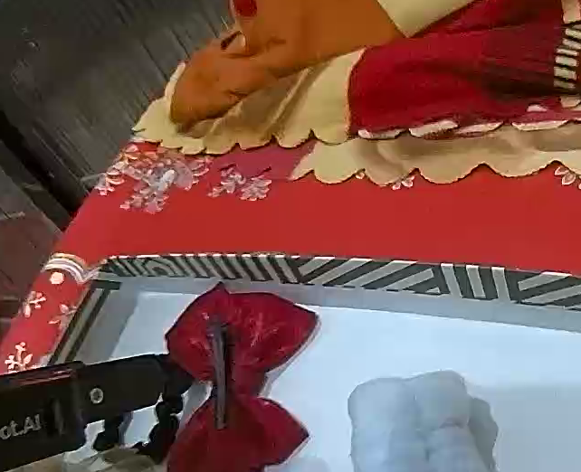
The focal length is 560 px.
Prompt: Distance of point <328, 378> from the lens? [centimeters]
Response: 24.5 cm

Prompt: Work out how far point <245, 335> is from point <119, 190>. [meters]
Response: 0.274 m

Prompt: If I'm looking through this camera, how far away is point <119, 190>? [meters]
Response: 0.487 m

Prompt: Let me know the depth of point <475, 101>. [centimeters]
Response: 32.1 cm

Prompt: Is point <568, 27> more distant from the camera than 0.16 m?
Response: yes

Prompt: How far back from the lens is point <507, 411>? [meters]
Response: 0.193 m

